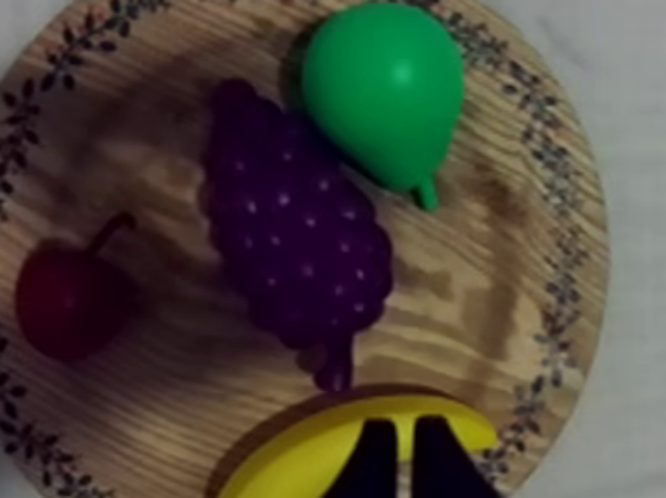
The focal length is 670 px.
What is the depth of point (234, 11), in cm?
28.7
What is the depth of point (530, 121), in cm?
31.9
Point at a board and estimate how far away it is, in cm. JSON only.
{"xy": [511, 286], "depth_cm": 33.1}
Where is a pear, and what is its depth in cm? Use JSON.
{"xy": [381, 83], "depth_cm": 24.6}
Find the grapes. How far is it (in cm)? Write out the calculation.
Position in the image: (293, 234)
Opposite edges: (209, 109), (357, 330)
Apparent size = √((357 − 209)² + (330 − 109)²) = 266 px
True size ≈ 11.1 cm
Depth = focal length × true size ÷ apparent size = 670 × 11.1 ÷ 266 = 28.0 cm
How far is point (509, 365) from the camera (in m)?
0.334
